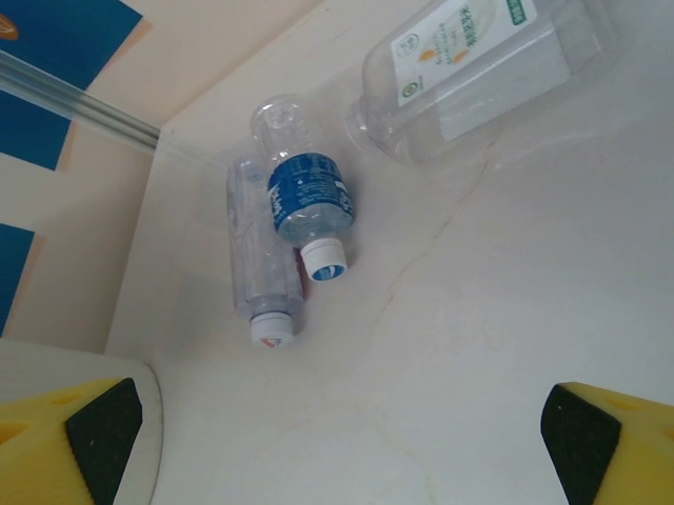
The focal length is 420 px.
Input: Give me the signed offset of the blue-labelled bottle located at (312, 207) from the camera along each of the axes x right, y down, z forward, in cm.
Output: [-1.6, -3.2, 29.9]
